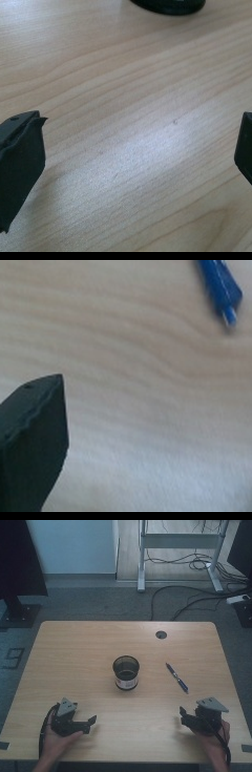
the point at x=15, y=270 camera depth	7.8 inches.
farthest of the point at x=153, y=263 and the point at x=11, y=425	The point at x=153, y=263.
estimated 3D distance, the point at x=98, y=299 to the point at x=11, y=425	4.8 inches.
more distant of the point at x=5, y=480 / the point at x=224, y=320	The point at x=224, y=320.
